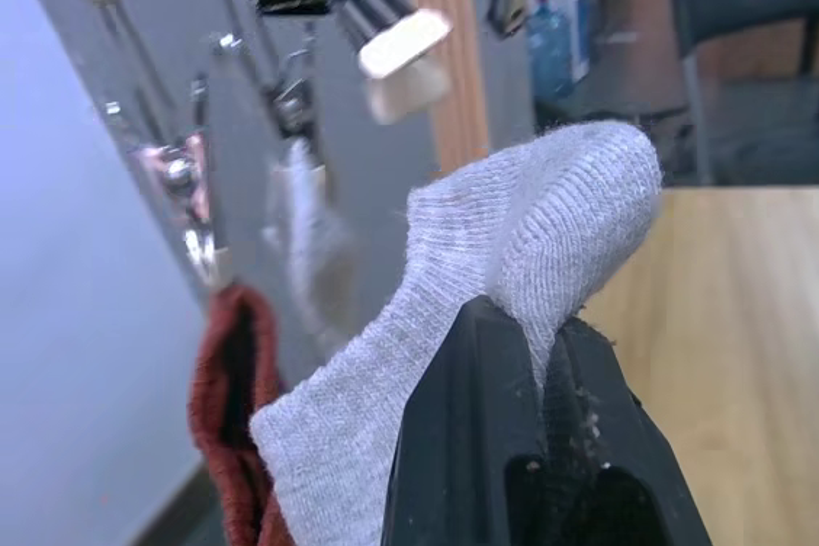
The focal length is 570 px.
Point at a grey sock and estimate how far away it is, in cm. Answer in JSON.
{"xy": [530, 225], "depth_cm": 8.9}
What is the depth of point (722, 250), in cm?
44.8
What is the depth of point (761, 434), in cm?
30.8
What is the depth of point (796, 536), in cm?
26.2
